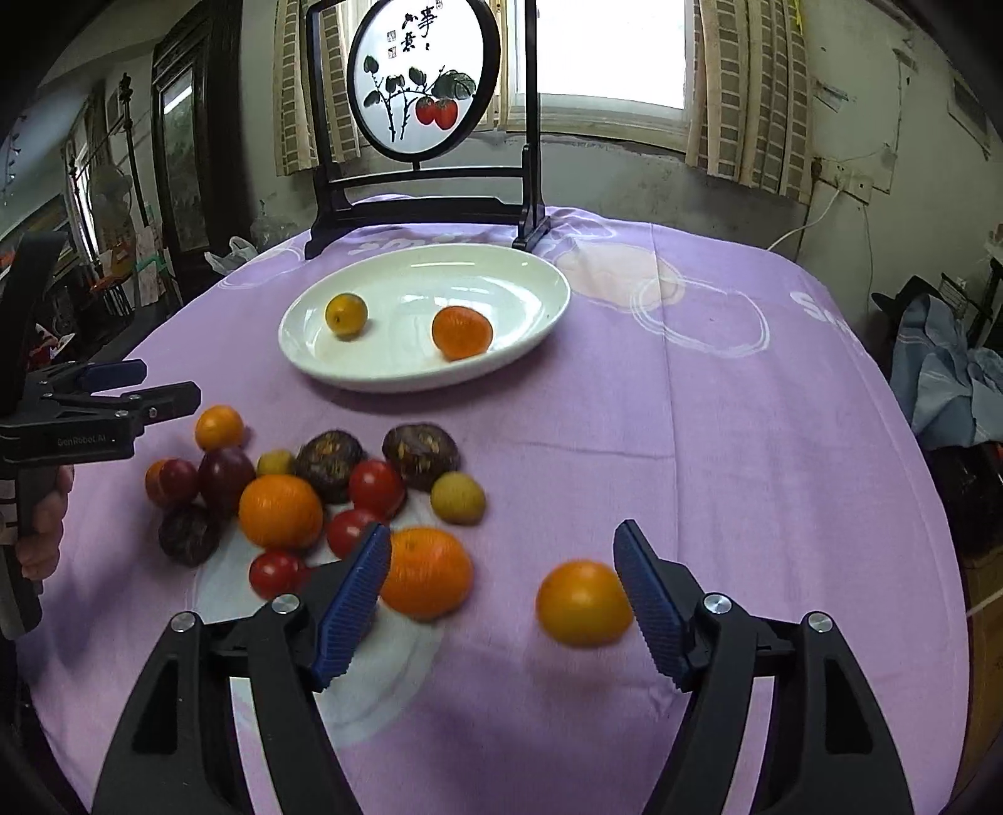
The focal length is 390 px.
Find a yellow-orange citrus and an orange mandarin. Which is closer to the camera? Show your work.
Yellow-orange citrus: pixel (346, 315), depth ≈ 29.3 cm
Orange mandarin: pixel (462, 331), depth ≈ 25.9 cm
Depths: 25.9 < 29.3
Answer: orange mandarin
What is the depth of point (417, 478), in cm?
19.3
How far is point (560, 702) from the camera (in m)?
0.129
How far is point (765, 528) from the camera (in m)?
0.176
